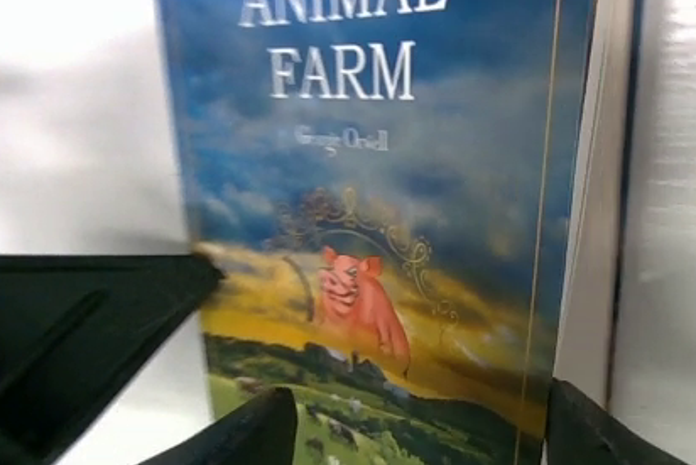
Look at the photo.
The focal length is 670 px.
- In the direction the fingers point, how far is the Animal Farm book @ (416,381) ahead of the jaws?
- 2.0 centimetres.
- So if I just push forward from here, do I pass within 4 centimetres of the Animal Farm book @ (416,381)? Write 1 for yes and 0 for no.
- 1
